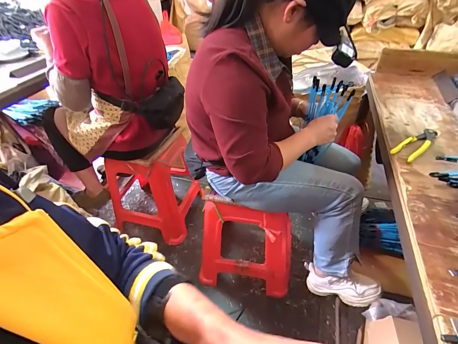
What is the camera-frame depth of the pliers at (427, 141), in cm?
65.4
